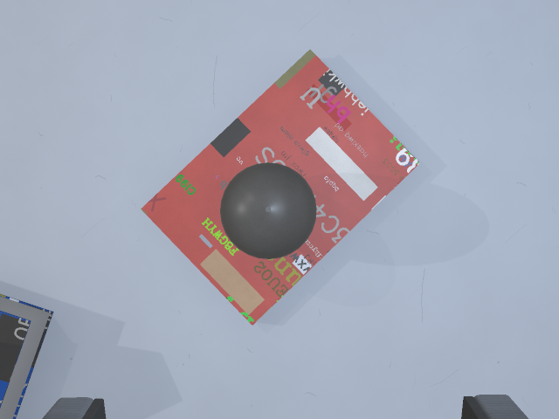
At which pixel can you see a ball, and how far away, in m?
(268,210), 0.265 m

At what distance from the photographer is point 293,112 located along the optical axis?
0.335 meters

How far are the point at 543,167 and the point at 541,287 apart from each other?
9.8cm

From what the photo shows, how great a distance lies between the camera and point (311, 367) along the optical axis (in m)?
0.342

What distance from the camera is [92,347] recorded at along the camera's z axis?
1.114 feet

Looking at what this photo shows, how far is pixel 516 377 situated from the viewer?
34.5 centimetres

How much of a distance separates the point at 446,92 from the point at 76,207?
1.028 ft

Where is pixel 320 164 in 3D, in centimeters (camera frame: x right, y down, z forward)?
(3.2, -3.5, 33.4)

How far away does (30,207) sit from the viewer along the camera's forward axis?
34.2cm

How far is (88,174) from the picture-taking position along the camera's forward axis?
1.127 ft

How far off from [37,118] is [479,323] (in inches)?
15.44

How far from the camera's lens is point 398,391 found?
13.51 inches

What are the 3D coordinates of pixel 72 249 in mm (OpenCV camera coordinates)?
(-165, 32, 341)

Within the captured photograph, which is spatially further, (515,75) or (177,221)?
(515,75)

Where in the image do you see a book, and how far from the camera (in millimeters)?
(300,139), 335 millimeters

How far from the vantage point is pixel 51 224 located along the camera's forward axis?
1.121 feet
